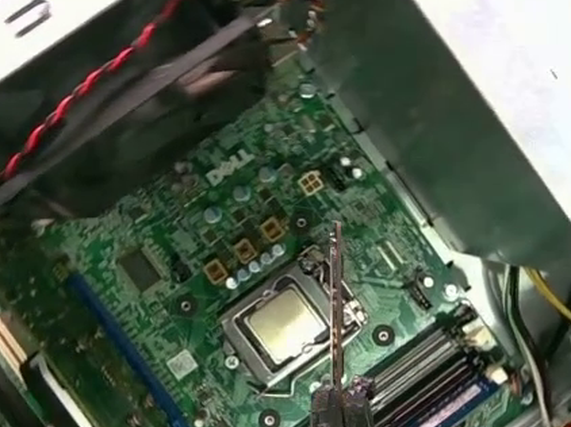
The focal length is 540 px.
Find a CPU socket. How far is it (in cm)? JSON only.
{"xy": [276, 327], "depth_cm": 27.9}
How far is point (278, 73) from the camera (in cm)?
28.4
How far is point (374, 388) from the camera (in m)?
0.282
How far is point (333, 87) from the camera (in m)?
0.292
